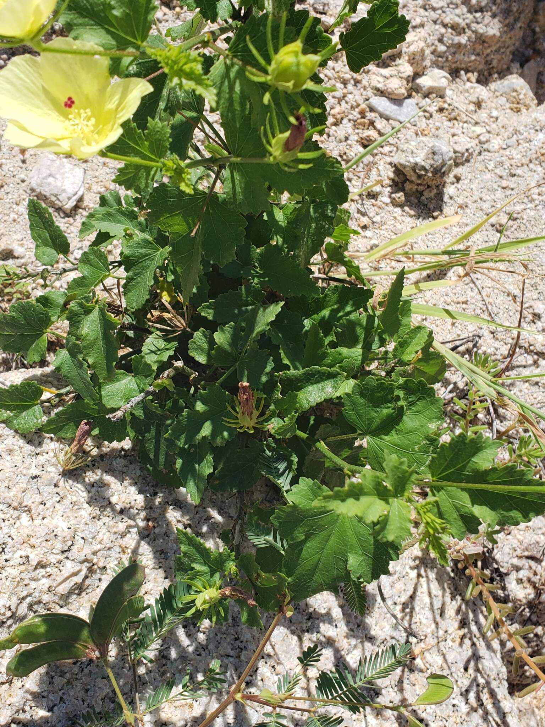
Calculate the distance from the bipinnate fern-like leaf at x=362, y=676 to the green stem at x=348, y=703.
1.6 cm.

Any idea how far the hairy stem at x=151, y=389 is from pixel x=511, y=546?
a: 31.5 cm
b: 21.3 cm
b

What's the depth of the bipinnate fern-like leaf at x=362, y=676 in this frame?
a: 20.3 cm
b: 38.0 cm
b

Work out how far the green lobed leaf at x=325, y=544 is from pixel x=384, y=86.
a: 16.7 cm
b: 33.0 cm
c: 8.5 cm
b

Would you say the hairy stem at x=151, y=389 is behind pixel x=384, y=86, depth-wise, from the camera's view?
a: No
b: Yes
a

Which object has the greater depth, pixel x=411, y=566 or the green stem at x=348, y=703?
a: the green stem at x=348, y=703
b: pixel x=411, y=566
b

How far is pixel x=411, y=566 away from pixel x=86, y=273?
a: 12.0 cm
b: 22.3 cm
b

